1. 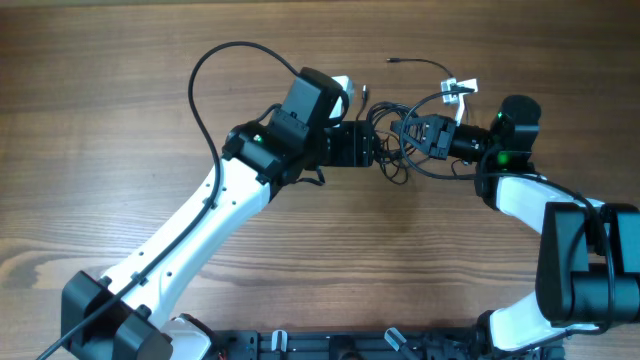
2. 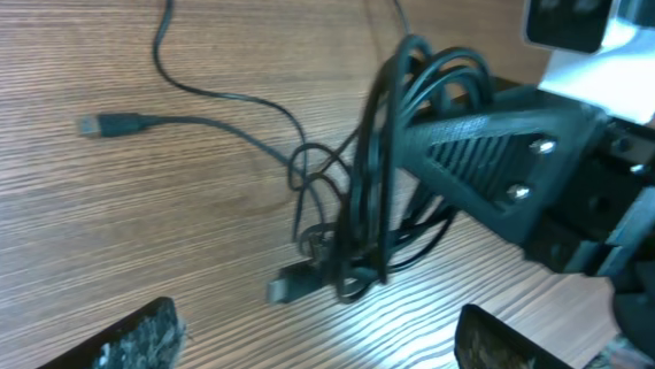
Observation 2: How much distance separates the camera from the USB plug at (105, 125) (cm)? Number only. 24.2
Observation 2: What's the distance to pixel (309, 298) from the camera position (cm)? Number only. 32.0
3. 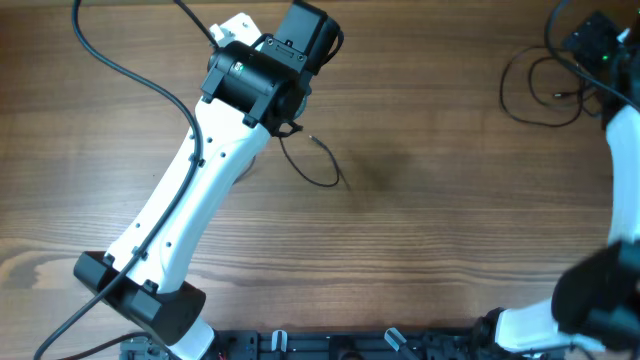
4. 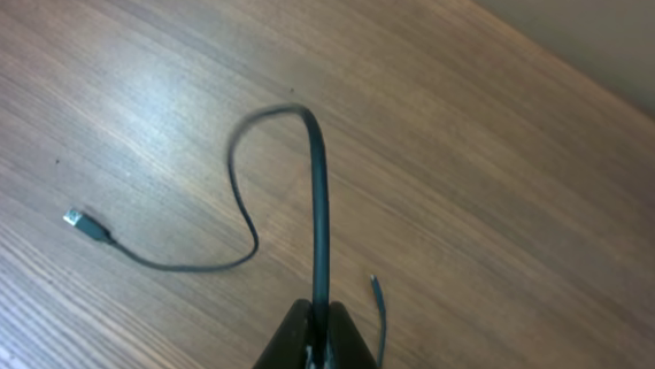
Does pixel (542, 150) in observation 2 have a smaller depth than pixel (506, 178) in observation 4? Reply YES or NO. YES
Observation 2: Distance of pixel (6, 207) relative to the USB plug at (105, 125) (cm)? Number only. 7.4
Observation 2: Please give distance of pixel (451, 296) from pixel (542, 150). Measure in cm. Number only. 29.8
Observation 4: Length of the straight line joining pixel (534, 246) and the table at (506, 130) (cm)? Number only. 13.4
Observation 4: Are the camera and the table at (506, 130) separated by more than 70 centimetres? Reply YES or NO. NO
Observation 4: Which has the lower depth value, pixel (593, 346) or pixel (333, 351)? pixel (333, 351)
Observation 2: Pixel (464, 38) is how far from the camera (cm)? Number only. 44.4
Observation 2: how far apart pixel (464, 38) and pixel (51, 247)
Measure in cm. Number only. 45.2
